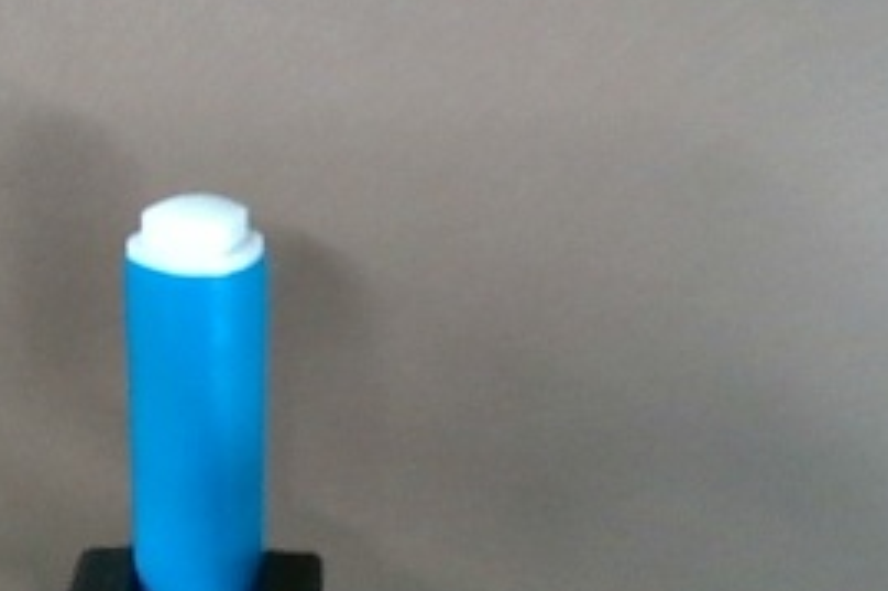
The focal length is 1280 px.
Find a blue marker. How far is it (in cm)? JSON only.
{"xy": [193, 265], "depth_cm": 12.8}
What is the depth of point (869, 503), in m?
0.18
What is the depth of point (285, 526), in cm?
18.1
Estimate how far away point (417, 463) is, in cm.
17.9
